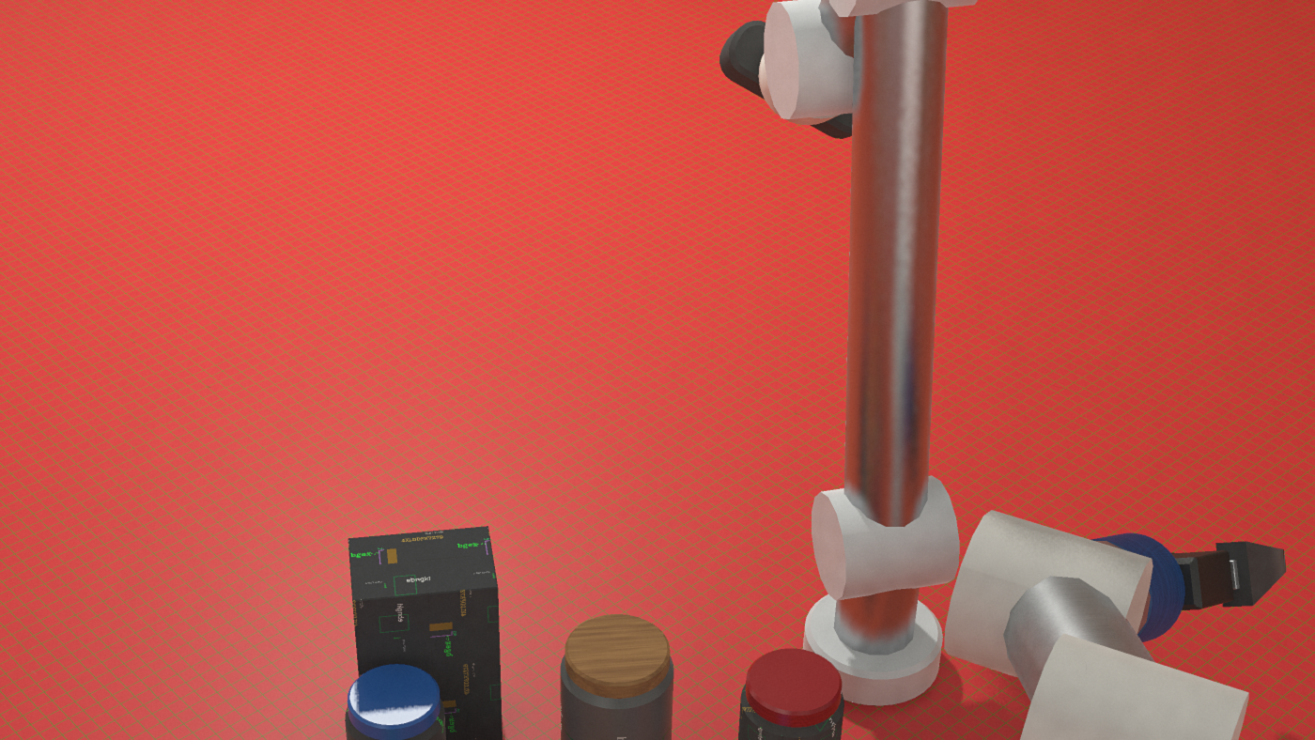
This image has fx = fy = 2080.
What is the distance between the camera and pixel (238, 230), in metres? Leave out the unit. -> 2.11
Which of pixel (634, 360) and the jar at (616, 681) is the camera farther from? -> pixel (634, 360)
Has the box at (434, 618) got more than 2.2 metres of space between it and the camera? (yes/no) -> no
depth from camera for pixel (372, 542)
Report lengths in metres. Leave out the unit. -> 1.47
Out of pixel (958, 104) and pixel (206, 571), which is closer in? -> pixel (206, 571)
